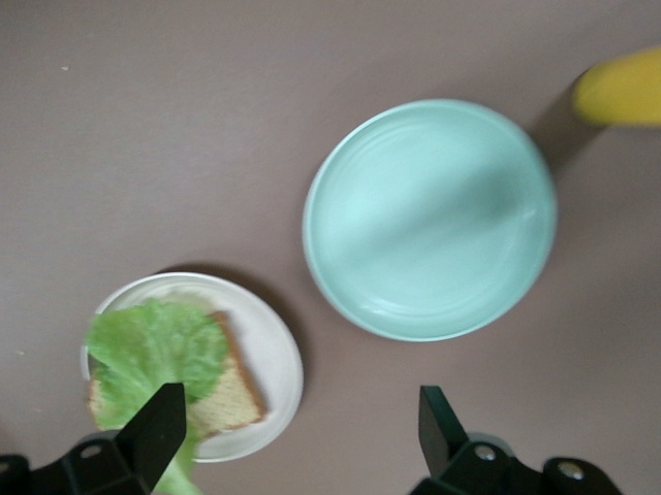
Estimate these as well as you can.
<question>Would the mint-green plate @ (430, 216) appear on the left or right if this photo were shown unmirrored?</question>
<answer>right</answer>
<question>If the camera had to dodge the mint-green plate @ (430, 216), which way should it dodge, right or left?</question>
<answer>left</answer>
